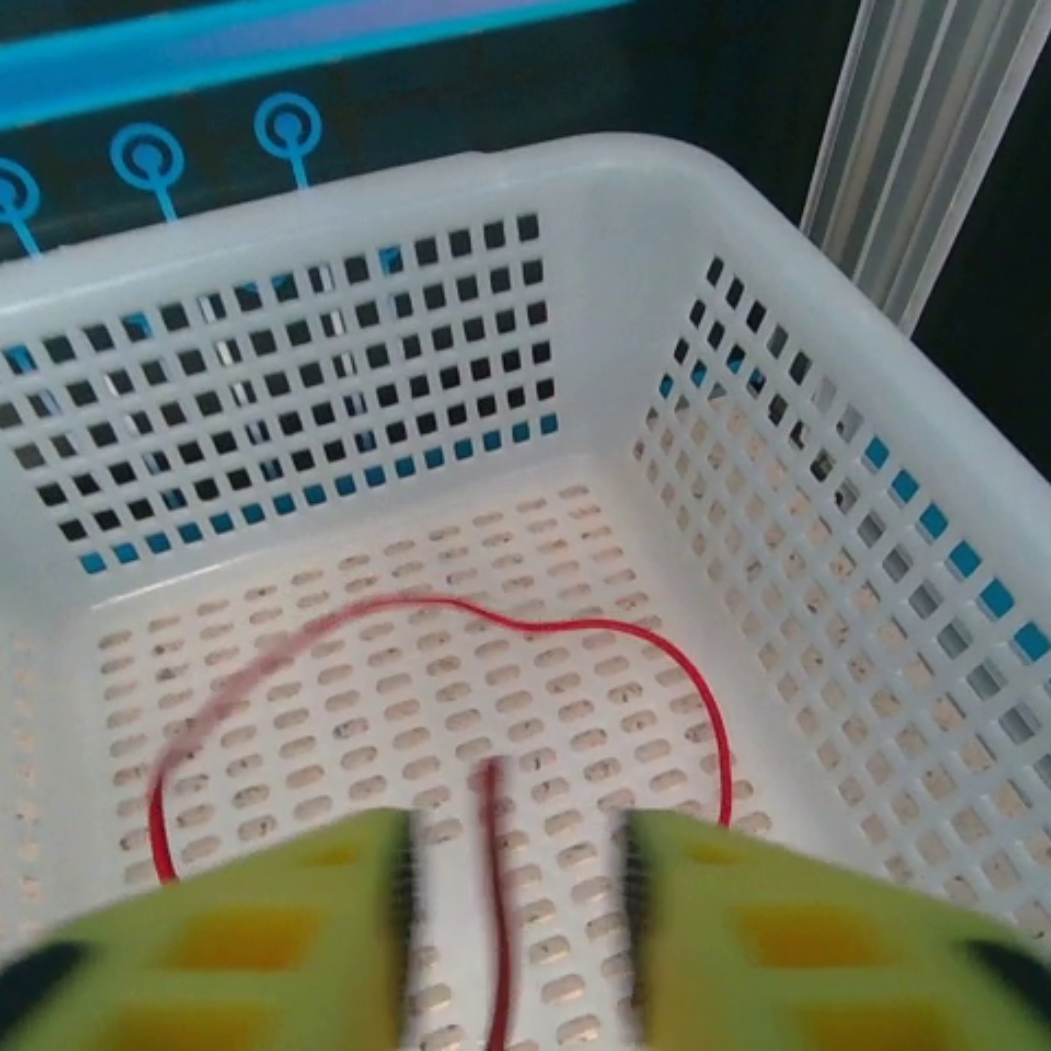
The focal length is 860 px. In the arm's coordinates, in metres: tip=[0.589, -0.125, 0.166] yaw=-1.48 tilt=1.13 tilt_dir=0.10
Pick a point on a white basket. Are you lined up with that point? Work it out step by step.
White basket: at (550, 382)
Where the gripper would land if it went straight down: (532, 1041)
Offset right in the picture ≈ 0.010 m
Offset up in the picture ≈ 0.188 m
Picture right, in the arm's axes = (cos(yaw), sin(yaw)) = (cos(-1.48), sin(-1.48)) = (0.091, -0.996)
Picture up, in the arm's axes = (-sin(yaw), cos(yaw)) = (0.996, 0.091)
Move = offset right * picture right + offset up * picture up = 0.010 * (0.091, -0.996) + 0.188 * (0.996, 0.091) = (0.188, 0.007) m
Goal = tip + move = (0.589, -0.125) + (0.188, 0.007) = (0.777, -0.118) m
Distance to move = sqrt(0.188^2 + 0.007^2) = 0.188 m
Lined up (within 0.02 m)? 0.188 >= 0.02, so no
